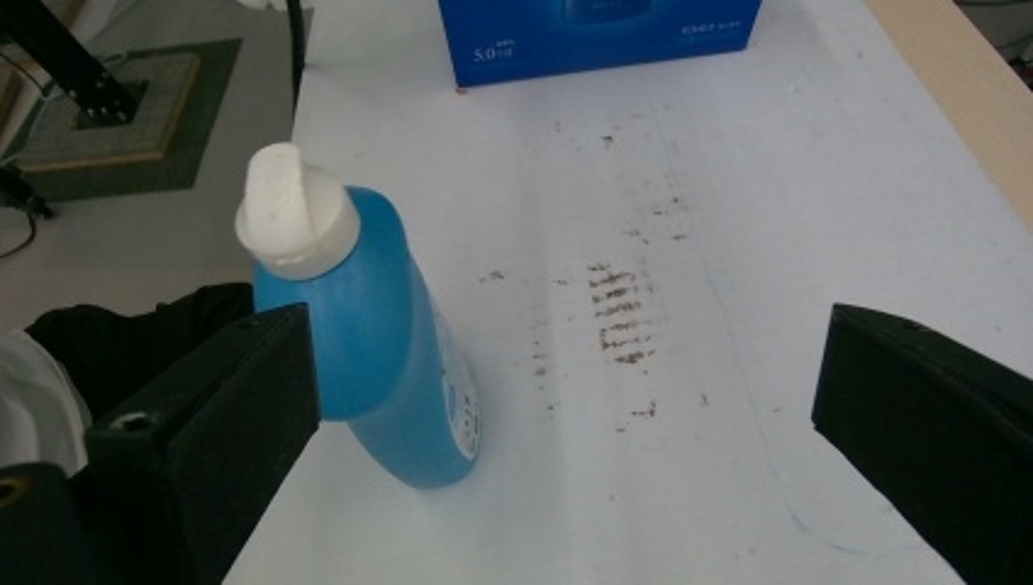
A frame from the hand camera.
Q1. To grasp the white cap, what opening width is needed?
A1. 3.4 cm

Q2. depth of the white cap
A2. 14.6 cm

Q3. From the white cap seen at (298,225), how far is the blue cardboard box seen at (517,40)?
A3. 32.7 cm

